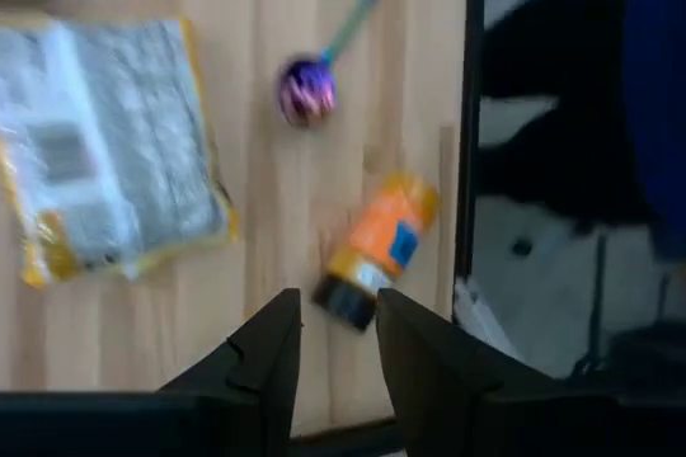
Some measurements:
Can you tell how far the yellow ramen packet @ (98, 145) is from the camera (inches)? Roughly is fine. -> 8 inches
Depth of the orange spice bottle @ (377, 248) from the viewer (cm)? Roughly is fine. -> 27 centimetres
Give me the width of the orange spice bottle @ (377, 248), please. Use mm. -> 45 millimetres
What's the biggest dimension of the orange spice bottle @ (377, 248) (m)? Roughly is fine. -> 0.11 metres
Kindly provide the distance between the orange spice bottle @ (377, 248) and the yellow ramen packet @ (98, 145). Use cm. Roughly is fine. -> 17 centimetres
